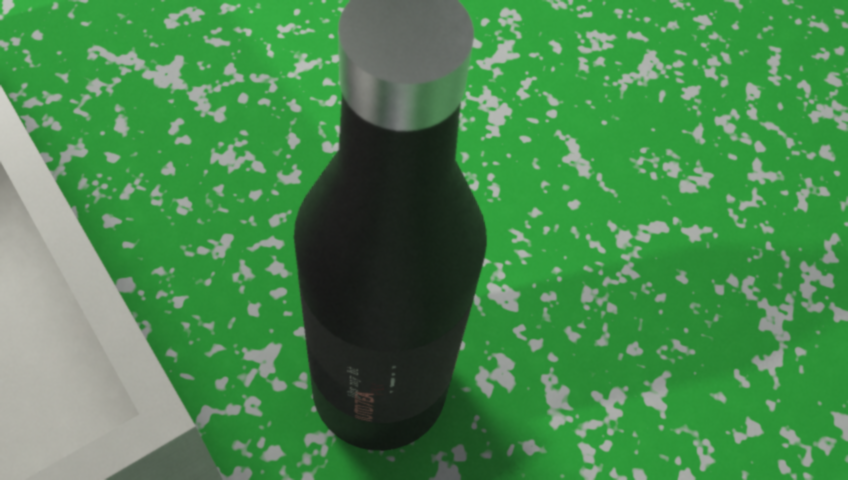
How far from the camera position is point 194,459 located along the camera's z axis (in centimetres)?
28.9

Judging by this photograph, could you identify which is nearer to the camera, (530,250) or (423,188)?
(423,188)

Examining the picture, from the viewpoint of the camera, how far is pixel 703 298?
434 millimetres

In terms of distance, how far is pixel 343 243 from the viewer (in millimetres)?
252

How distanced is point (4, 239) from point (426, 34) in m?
0.298

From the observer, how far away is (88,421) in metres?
0.383

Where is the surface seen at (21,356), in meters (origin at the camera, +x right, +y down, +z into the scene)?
(-0.175, 0.051, 0.394)

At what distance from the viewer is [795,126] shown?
487 millimetres

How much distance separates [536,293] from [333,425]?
116mm

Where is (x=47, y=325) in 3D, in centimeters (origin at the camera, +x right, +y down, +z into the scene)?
(-16.7, 3.8, 40.2)

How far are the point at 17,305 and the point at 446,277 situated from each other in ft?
0.777

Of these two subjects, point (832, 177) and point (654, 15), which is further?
point (654, 15)

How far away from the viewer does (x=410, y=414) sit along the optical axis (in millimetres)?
351

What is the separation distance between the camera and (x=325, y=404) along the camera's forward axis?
36.4 cm

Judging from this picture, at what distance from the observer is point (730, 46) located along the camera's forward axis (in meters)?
0.512

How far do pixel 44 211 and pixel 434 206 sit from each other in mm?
138

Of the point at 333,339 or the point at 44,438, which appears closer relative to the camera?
the point at 333,339
